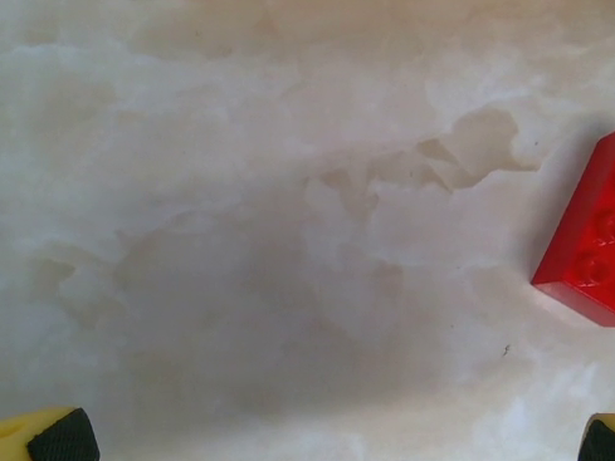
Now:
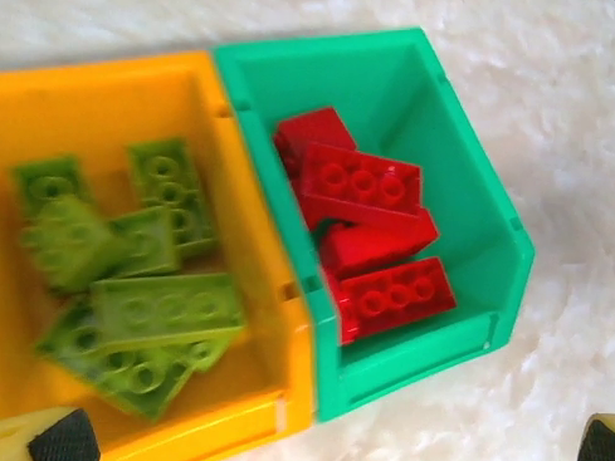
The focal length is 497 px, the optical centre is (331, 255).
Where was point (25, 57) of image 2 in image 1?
out of view
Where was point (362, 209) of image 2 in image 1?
out of view
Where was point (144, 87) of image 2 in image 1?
out of view
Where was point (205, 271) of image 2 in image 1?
out of view
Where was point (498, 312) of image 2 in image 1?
out of view
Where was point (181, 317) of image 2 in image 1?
out of view
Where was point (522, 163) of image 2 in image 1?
out of view
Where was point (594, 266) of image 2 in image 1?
out of view
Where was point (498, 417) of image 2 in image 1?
out of view
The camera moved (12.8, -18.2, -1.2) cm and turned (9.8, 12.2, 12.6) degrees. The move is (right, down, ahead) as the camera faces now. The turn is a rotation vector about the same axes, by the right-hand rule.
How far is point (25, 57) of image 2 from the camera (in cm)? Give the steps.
Match in image 1: out of view, so can't triangulate
Depth ≈ 28.9 cm
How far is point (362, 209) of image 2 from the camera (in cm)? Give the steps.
Match in image 1: out of view, so can't triangulate
Depth ≈ 25.3 cm
